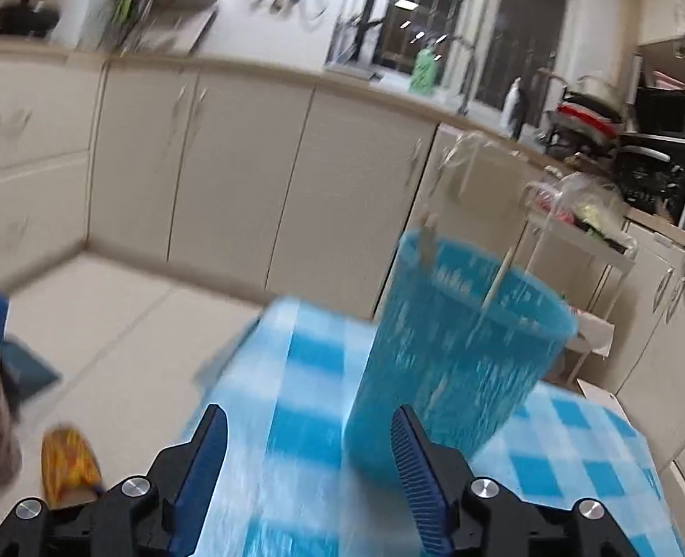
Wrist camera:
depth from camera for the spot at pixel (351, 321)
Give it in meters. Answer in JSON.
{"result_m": 0.461}
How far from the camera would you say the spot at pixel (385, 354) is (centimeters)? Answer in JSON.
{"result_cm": 23.7}
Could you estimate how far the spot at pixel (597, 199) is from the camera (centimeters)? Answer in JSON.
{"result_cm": 86.0}
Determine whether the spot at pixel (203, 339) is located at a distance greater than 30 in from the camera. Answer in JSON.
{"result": true}
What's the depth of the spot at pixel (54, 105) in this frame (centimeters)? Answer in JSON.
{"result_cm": 83.9}
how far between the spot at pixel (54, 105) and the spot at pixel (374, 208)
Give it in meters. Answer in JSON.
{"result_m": 1.068}
